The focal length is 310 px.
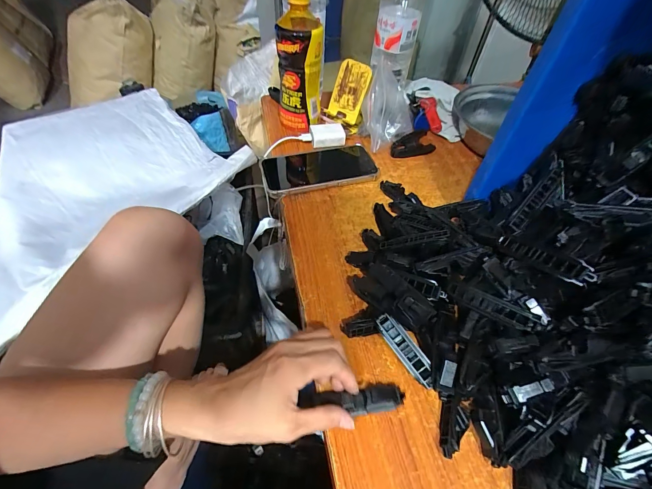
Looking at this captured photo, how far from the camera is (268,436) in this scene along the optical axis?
0.22m

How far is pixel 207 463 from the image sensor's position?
0.62 metres

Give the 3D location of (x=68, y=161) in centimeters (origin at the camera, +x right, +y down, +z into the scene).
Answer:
(-56.7, -18.3, 68.4)

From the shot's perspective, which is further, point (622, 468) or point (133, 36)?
point (133, 36)

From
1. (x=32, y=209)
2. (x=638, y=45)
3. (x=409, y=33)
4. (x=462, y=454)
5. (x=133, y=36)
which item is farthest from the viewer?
(x=133, y=36)

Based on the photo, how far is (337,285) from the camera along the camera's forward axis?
34.6 centimetres

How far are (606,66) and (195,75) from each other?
123.1 cm

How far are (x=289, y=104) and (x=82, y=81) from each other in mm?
1165

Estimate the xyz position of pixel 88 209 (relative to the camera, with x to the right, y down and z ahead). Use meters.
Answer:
(-0.510, -0.076, 0.667)

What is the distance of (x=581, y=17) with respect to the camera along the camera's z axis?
0.24 metres

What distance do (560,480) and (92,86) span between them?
63.15 inches

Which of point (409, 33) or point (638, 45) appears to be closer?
point (638, 45)

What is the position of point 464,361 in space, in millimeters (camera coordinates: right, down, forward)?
(116, 98, 260)

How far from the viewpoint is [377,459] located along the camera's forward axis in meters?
0.25

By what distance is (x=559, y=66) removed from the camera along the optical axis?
0.873 feet

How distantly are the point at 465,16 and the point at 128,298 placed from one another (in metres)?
1.64

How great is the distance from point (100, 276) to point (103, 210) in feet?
1.56

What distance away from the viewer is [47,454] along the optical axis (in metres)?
0.24

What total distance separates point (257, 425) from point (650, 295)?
0.30 m

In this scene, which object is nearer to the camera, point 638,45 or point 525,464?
point 525,464

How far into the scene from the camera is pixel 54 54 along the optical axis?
1.83 m

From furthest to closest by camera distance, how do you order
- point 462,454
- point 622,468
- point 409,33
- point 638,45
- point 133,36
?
1. point 133,36
2. point 409,33
3. point 638,45
4. point 462,454
5. point 622,468

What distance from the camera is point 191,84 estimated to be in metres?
1.19
